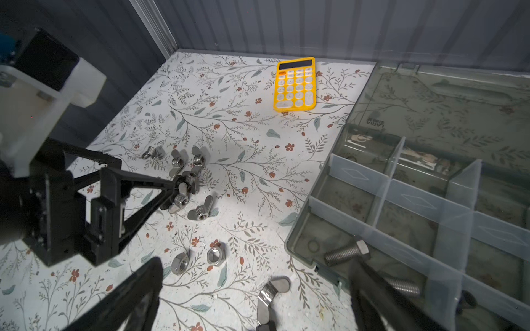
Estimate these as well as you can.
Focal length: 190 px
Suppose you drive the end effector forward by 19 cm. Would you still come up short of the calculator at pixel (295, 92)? yes
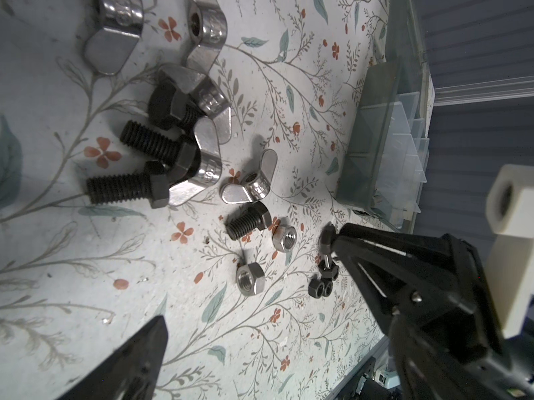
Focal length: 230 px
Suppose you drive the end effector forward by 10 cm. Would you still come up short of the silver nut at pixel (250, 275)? no
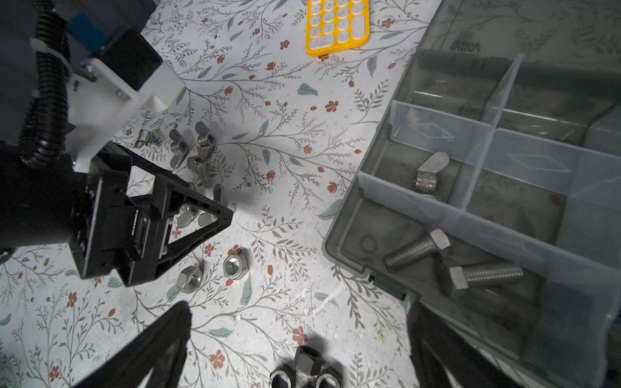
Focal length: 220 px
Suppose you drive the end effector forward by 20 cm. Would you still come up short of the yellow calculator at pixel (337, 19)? yes
